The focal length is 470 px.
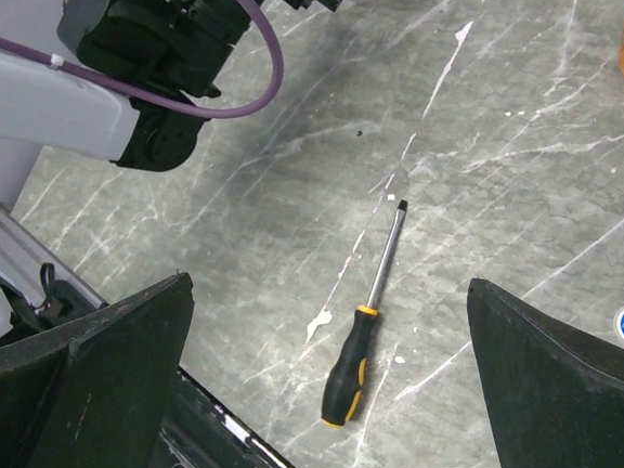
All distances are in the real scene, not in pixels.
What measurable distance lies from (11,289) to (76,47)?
0.873 feet

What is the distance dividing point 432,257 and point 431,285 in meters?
0.024

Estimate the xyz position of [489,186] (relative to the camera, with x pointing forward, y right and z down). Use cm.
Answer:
(38.3, 14.9, -3.9)

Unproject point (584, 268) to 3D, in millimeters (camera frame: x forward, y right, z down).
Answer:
(339, 206, 26)

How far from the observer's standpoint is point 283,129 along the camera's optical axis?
1.619 ft

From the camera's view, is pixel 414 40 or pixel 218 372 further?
pixel 218 372

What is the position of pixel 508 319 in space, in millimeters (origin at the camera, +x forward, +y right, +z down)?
(108, 46, 20)

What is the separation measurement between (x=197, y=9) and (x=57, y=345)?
0.327 meters

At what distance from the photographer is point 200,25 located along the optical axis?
36.0 centimetres

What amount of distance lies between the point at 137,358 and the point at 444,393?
31.3 cm

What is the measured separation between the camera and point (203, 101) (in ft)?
1.821

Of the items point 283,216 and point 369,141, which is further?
point 283,216

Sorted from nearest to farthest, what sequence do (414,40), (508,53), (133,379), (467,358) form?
1. (133,379)
2. (467,358)
3. (508,53)
4. (414,40)

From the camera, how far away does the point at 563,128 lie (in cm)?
36.2

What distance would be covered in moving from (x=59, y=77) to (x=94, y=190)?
31.5 cm

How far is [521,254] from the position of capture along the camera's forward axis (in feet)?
1.188

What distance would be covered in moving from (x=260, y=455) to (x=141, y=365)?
36.6 centimetres

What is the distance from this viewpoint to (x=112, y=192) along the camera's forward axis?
60.2 cm

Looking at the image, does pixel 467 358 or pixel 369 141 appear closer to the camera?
pixel 467 358

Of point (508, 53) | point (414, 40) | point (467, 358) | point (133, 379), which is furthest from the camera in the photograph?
point (414, 40)

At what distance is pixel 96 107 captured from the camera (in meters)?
0.349

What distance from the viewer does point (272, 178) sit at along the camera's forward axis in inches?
19.28

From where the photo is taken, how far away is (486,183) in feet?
1.260
